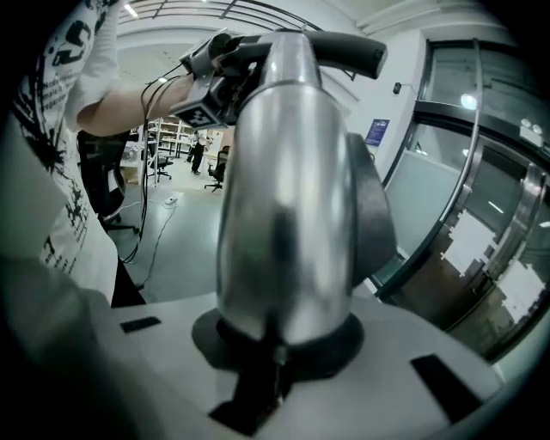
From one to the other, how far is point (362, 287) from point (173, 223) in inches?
100.38

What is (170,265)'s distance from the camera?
0.861m

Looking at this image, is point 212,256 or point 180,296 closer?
point 180,296

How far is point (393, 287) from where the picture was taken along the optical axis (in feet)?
4.055

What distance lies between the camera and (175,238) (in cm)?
111.8

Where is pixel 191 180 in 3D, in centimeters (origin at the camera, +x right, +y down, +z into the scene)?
(-233.8, -101.6, 290.3)

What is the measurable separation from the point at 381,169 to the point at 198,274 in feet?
7.839

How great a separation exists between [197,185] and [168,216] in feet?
5.713

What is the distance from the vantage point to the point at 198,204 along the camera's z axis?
1.844 metres

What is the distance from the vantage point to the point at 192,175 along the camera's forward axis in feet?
10.398

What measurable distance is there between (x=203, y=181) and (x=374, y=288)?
13.745ft

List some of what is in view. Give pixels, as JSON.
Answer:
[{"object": "silver metal wand", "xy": [288, 198]}]

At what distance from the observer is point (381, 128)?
129.9cm

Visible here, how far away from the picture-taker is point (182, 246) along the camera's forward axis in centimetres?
108.3

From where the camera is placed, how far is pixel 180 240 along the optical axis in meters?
1.128

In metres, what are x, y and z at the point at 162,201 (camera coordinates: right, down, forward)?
(-1.750, -0.259, 1.517)

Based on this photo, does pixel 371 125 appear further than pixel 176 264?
Yes
